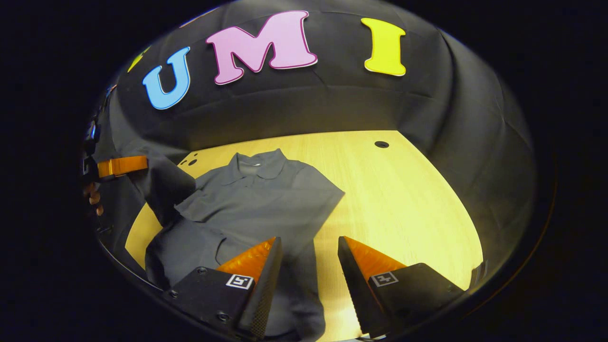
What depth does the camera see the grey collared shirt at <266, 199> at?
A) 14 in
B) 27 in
A)
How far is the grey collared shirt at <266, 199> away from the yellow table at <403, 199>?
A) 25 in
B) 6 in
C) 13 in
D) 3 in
C)
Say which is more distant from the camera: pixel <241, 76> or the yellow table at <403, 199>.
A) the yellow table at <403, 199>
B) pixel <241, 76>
B)
